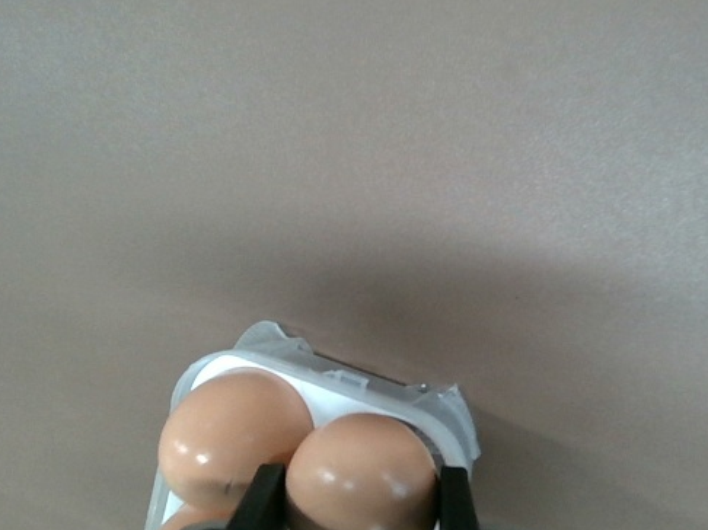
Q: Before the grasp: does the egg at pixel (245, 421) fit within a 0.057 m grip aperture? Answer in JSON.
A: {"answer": true}
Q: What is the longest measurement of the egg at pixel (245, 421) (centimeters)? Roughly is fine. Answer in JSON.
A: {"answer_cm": 4}
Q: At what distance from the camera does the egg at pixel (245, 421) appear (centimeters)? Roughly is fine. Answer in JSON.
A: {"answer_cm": 16}
